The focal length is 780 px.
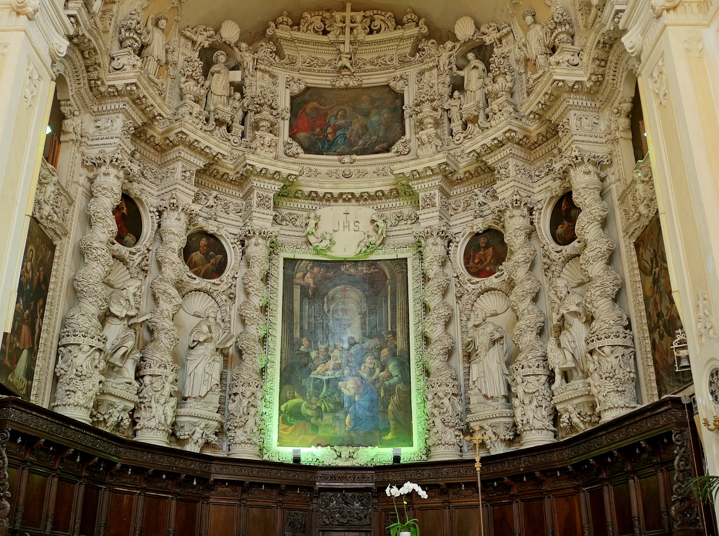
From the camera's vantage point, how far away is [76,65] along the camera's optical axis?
13.7 m

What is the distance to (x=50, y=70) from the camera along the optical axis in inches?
435

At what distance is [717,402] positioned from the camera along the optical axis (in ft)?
27.5

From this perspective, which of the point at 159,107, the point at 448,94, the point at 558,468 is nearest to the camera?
the point at 558,468

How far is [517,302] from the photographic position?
1529 centimetres

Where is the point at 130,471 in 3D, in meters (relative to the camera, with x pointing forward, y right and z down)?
(12.72, -3.72, 3.32)

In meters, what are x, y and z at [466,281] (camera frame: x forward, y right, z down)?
(16.59, 2.25, 0.29)

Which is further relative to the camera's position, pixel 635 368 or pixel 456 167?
pixel 456 167

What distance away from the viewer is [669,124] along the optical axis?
9.72 m

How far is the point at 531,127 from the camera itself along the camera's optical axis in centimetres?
1578

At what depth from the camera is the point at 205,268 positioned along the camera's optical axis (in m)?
16.5

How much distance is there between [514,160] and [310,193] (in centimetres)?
465

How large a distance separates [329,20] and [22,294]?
11.2m

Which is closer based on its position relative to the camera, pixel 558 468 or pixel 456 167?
pixel 558 468

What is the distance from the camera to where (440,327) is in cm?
1618

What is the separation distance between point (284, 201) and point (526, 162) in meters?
5.45

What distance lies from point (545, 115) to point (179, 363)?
28.3ft

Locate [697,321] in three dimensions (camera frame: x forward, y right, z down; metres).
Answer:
(8.89, 3.77, 0.60)

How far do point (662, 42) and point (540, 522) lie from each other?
304 inches

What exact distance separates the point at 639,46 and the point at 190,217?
30.6 feet

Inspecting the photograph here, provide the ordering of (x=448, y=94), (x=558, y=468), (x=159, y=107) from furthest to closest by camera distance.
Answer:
1. (x=448, y=94)
2. (x=159, y=107)
3. (x=558, y=468)

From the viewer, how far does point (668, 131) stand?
32.0 ft

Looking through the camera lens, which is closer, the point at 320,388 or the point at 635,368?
the point at 635,368
